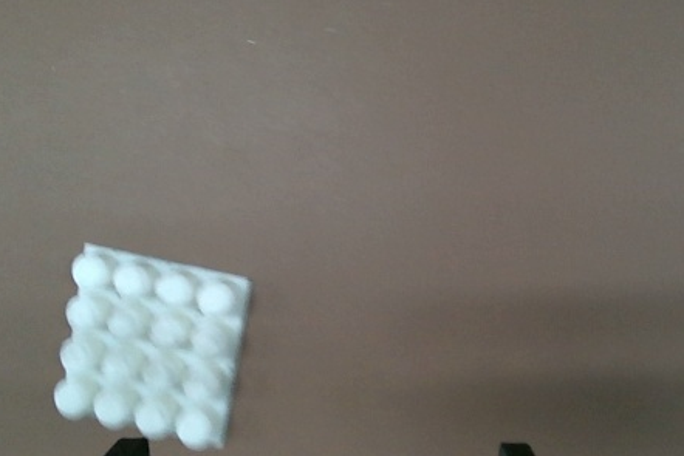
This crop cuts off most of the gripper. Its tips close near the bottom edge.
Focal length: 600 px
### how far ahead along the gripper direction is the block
26.7 centimetres

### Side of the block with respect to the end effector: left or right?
left

